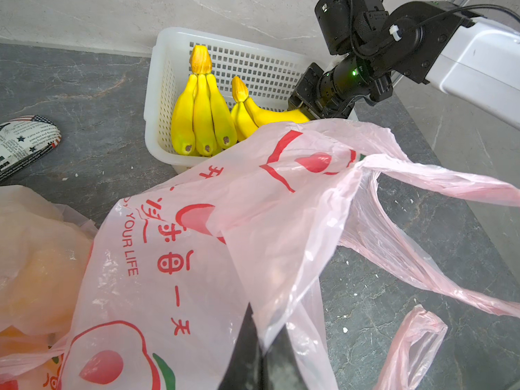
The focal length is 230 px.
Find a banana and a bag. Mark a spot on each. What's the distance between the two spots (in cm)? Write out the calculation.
Banana: pixel (183, 139), depth ≈ 34.7 cm
Bag: pixel (5, 288), depth ≈ 17.0 cm
Difference in the image plane ≈ 15.0 cm
Depth difference = 34.7 − 17.0 = 17.7 cm
Distance = √(difference in the image plane² + depth difference²) = √(15.0² + 17.7²) = 23.2 cm
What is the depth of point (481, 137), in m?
0.62
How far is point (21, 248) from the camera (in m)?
0.18
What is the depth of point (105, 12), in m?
0.44
